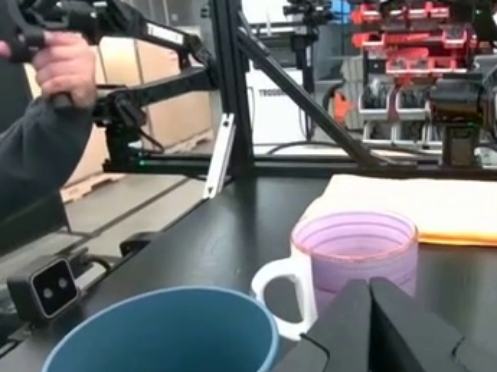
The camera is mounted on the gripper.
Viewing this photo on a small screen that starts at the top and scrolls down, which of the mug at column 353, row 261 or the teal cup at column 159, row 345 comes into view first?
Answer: the mug
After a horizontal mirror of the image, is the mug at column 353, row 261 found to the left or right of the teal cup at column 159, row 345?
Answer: left
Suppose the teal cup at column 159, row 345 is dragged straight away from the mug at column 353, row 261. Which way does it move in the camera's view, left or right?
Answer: left
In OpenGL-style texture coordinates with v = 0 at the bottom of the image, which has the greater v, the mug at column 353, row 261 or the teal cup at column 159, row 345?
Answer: the mug
